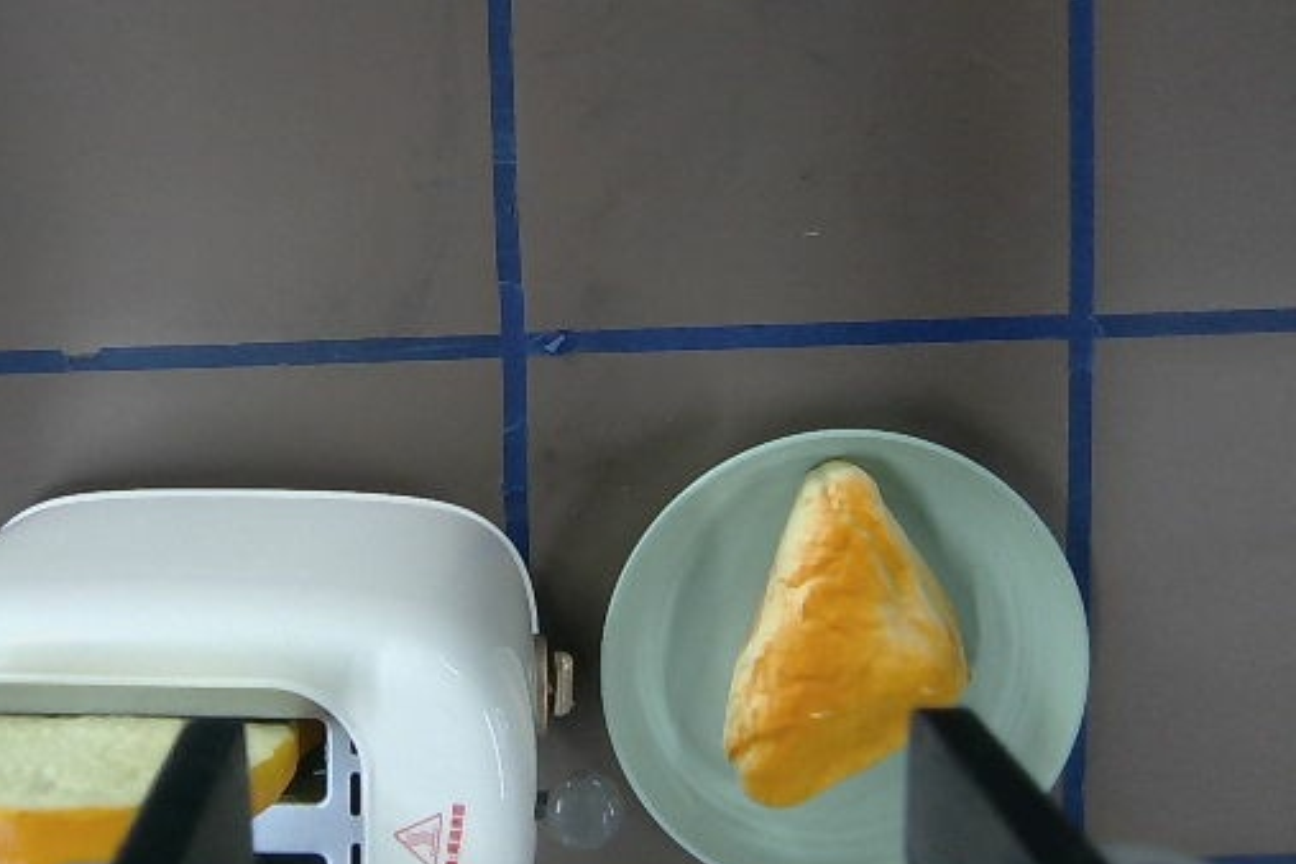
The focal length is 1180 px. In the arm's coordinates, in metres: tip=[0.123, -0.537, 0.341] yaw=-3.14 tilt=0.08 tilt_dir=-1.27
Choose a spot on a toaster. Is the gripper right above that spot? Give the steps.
Toaster: pixel (371, 619)
Spot straight below the gripper: (533, 439)
Error right in the picture ~ -0.051 m
Error up in the picture ~ -0.035 m
Picture right, in the arm's axes = (cos(yaw), sin(yaw)) = (cos(-3.14), sin(-3.14)) = (-1.000, -0.002)
Picture up, in the arm's axes = (-sin(yaw), cos(yaw)) = (0.002, -1.000)
Move = error right * picture right + error up * picture up = -0.051 * (-1.000, -0.002) + (-0.035) * (0.002, -1.000) = (0.051, 0.035) m
New position = tip + move = (0.123, -0.537) + (0.051, 0.035) = (0.174, -0.502) m
Distance to move = sqrt(0.051**2 + 0.035**2) = 0.062 m
Lined up (within 0.02 m)? 0.062 >= 0.02, so no
